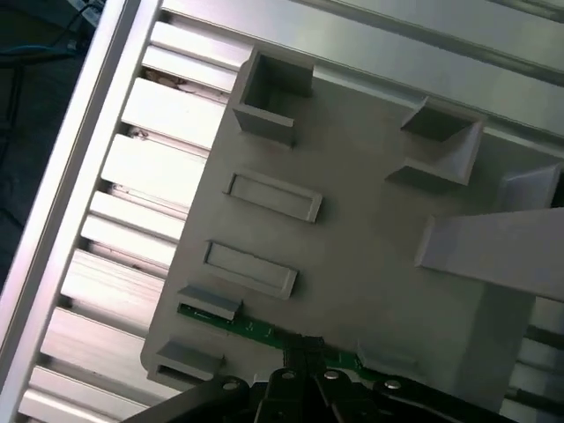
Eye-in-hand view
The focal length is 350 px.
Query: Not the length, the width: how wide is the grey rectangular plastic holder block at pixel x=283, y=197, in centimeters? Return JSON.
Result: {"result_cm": 1.8}
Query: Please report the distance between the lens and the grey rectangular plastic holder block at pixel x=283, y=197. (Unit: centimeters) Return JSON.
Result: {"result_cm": 20.6}
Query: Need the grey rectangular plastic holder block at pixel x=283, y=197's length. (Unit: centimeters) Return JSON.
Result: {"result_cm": 5.5}
